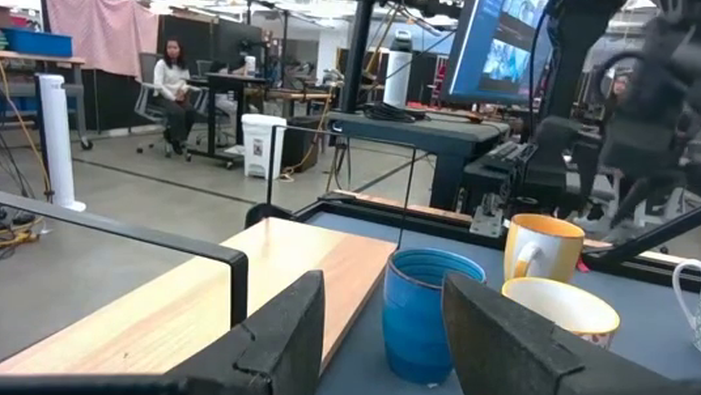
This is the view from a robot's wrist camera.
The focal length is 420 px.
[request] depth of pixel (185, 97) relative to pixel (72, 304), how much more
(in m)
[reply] around 2.22 meters
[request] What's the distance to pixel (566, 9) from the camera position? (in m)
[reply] around 0.61 meters
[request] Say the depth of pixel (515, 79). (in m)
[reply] around 1.01 meters
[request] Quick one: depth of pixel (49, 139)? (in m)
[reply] around 2.66 meters
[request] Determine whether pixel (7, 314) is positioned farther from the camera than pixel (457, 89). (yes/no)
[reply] yes
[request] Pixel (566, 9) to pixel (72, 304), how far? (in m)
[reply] around 1.98 meters
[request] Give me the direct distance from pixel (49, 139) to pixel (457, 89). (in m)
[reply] around 2.81 meters
